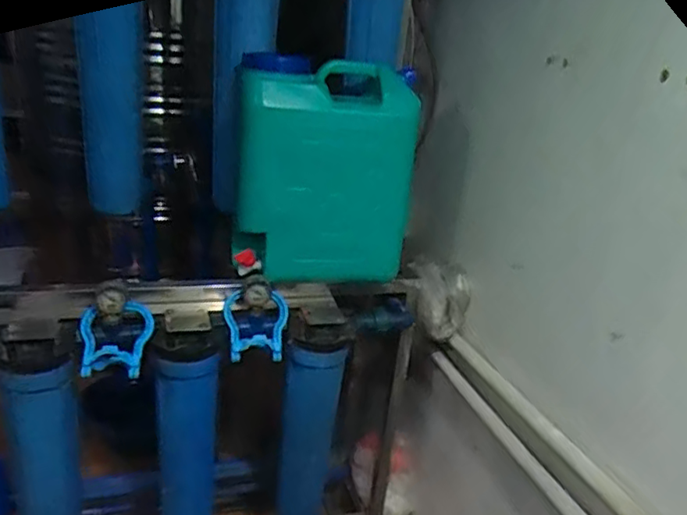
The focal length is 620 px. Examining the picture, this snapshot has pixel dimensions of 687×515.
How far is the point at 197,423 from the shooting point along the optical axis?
3.671ft

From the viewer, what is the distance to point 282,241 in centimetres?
115.8

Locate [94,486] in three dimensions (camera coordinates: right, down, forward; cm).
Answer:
(-61.2, 56.4, 151.6)

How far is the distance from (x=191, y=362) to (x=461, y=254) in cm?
59.0

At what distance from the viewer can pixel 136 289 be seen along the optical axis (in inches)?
42.96

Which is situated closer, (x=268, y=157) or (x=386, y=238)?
(x=268, y=157)

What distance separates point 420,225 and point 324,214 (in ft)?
1.205

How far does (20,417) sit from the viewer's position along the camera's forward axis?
104.2cm

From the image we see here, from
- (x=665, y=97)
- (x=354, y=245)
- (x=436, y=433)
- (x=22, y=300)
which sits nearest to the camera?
(x=665, y=97)

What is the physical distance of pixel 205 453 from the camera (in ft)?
3.766

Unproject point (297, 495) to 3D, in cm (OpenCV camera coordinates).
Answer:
(-9.9, 51.5, 133.5)

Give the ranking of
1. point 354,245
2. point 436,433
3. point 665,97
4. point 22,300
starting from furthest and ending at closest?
point 436,433 → point 354,245 → point 22,300 → point 665,97

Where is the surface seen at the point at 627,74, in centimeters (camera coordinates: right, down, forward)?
(39.0, -25.2, 84.6)

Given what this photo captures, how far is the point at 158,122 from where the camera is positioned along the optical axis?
79.70 inches

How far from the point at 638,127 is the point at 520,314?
0.409 meters

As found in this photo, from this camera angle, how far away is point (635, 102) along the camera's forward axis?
33.34 inches

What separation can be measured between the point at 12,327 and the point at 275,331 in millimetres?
436

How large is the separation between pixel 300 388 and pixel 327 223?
318 mm

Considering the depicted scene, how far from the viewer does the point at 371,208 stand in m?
1.207

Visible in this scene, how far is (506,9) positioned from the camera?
1.092 m

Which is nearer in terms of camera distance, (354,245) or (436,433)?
(354,245)

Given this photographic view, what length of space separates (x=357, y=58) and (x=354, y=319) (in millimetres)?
516
